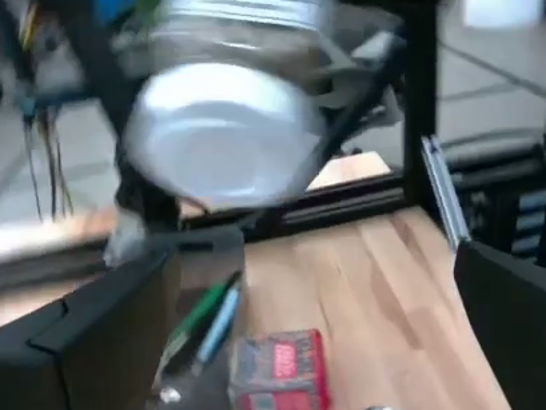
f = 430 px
how far r the fingers from the white lid
Use inches. Reply in plain English.
I estimate 1.6 in.
